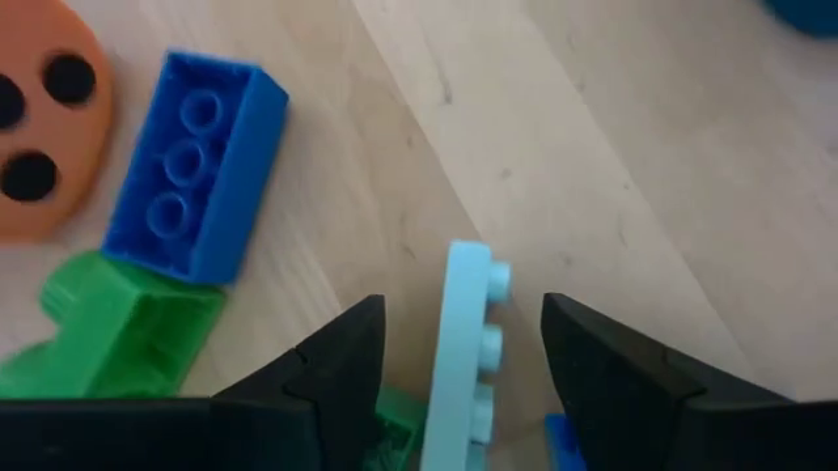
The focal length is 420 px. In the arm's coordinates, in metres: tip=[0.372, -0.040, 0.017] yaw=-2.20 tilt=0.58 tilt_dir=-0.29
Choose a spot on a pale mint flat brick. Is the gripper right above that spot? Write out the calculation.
Pale mint flat brick: at (468, 366)
Spot straight below the gripper: (461, 309)
Gap right in the image: about 0.003 m
Gap up in the image: about -0.013 m
Image right, in the arm's axes = (cos(yaw), sin(yaw)) = (cos(-2.20), sin(-2.20)) = (-0.589, -0.808)
Image up, in the arm's axes = (-sin(yaw), cos(yaw)) = (0.808, -0.589)
Move = gap right * image right + gap up * image up = 0.003 * (-0.589, -0.808) + (-0.013) * (0.808, -0.589) = (-0.012, 0.005) m
New position = tip + move = (0.372, -0.040) + (-0.012, 0.005) = (0.360, -0.035) m
Distance to move = sqrt((-0.012)^2 + 0.005^2) = 0.013 m
Lined up (within 0.02 m)? 0.013 < 0.02, so yes
